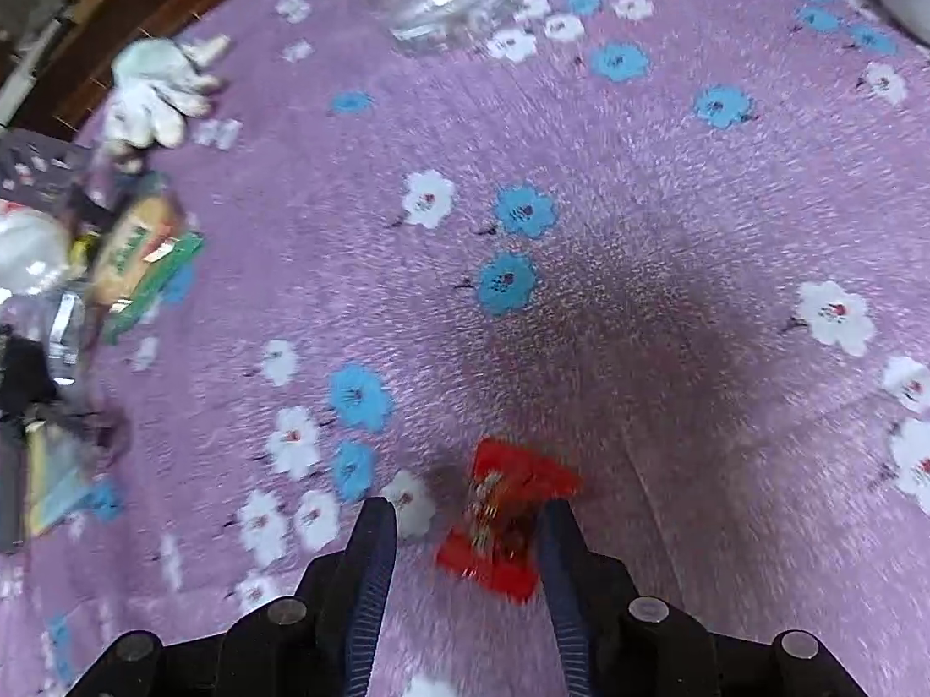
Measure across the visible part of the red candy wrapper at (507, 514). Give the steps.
Actual size: about 4.0 cm
Endpoints: (478, 582), (534, 453)
Size in pixels = sqrt((534 - 478)^2 + (582 - 453)^2) = 141 px
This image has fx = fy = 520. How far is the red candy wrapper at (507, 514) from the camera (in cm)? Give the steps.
Distance from the camera = focal length * actual size / size in pixels = 520 * 4.0 / 141 = 14.8 cm
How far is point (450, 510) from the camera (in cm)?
15.4
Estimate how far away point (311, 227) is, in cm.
21.4
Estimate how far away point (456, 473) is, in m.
0.16
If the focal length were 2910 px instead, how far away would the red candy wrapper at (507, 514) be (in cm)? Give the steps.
Distance from the camera = focal length * actual size / size in pixels = 2910 * 4.0 / 141 = 82.6 cm
